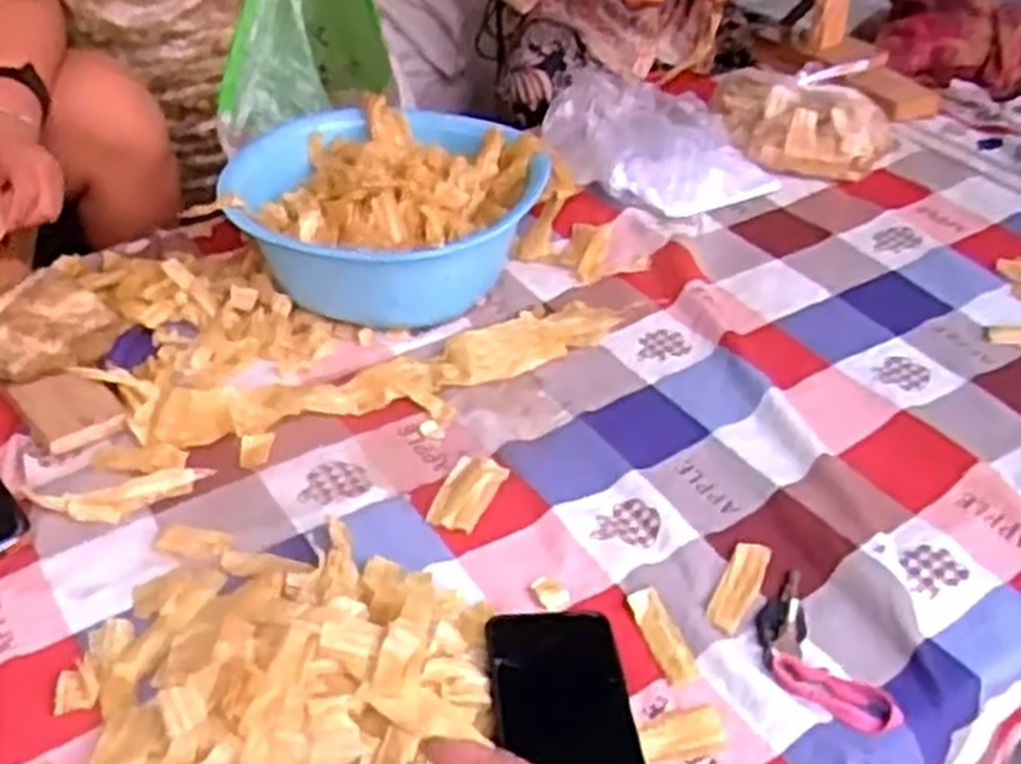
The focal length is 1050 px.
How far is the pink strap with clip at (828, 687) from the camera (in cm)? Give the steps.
Endpoints: (787, 573), (901, 724)
Physical size ≈ 11.3 cm
Size in pixels = sqrt((901 - 787)^2 + (724 - 573)^2) = 189 px
Depth = focal length * physical size / size in pixels = 1050 * 11.3 / 189 = 62.8 cm
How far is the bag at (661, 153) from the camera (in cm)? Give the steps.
Endpoints: (551, 102), (777, 189)
Physical size ≈ 25.3 cm
Size in pixels = sqrt((777 - 551)^2 + (189 - 102)^2) = 242 px
Depth = focal length * physical size / size in pixels = 1050 * 25.3 / 242 = 109.8 cm
